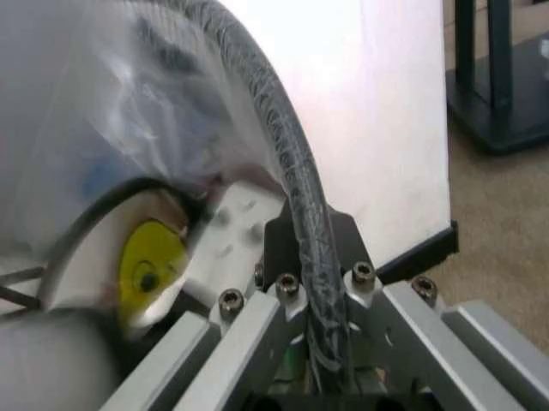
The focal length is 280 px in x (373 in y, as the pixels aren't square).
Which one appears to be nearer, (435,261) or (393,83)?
(393,83)

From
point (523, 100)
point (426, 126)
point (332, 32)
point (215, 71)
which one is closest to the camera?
point (215, 71)

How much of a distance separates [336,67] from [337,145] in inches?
3.43

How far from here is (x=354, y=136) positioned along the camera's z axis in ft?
1.410

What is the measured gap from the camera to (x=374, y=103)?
0.418m

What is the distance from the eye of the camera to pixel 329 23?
1.214ft

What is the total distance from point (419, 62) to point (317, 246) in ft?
1.369

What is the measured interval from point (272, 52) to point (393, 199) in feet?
0.913

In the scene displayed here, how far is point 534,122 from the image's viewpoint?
0.614 metres

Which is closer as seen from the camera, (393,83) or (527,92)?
(393,83)

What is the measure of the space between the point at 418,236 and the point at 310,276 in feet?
1.659

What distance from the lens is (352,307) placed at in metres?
0.089

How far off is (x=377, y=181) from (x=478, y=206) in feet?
0.986

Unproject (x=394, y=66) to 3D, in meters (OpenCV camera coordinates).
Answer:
(0.180, -0.157, 0.405)

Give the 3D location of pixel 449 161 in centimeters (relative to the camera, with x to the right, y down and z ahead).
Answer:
(46.2, -9.3, 71.3)

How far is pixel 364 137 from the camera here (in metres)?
0.433

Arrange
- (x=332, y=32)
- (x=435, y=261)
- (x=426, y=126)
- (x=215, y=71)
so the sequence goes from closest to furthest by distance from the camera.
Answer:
1. (x=215, y=71)
2. (x=332, y=32)
3. (x=426, y=126)
4. (x=435, y=261)

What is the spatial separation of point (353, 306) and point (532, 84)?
2.965 feet

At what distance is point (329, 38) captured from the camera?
0.377m

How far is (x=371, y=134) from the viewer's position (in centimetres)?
43.3

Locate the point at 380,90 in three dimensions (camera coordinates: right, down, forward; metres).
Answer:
(0.162, -0.133, 0.413)

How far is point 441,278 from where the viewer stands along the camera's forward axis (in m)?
0.519

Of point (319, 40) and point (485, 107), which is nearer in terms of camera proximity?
point (319, 40)
